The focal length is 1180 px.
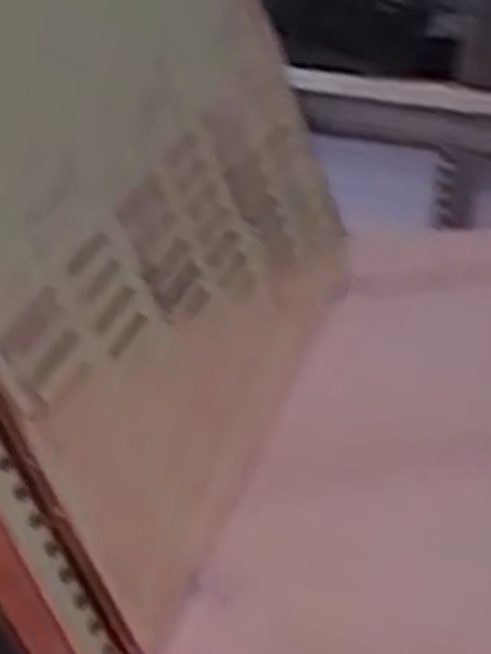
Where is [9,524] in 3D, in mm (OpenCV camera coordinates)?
(-125, 104, 608)

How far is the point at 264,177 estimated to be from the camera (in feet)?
3.00

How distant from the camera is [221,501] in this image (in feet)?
2.42

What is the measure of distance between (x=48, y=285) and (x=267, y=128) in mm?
349

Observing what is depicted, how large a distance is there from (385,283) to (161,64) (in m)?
0.31

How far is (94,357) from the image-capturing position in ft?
2.18

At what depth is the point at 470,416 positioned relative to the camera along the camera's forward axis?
2.899 ft

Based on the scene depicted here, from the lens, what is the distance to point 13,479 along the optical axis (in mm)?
605

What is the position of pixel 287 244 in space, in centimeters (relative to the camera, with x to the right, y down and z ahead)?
(3.2, -6.4, 94.2)

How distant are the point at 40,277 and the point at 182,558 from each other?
0.630ft

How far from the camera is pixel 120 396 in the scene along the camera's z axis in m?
0.69

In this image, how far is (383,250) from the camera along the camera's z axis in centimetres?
109.0

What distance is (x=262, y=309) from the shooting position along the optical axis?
3.069 ft

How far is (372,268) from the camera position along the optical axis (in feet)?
3.52

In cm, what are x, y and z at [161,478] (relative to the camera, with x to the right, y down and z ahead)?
(-5.1, 9.2, 70.5)
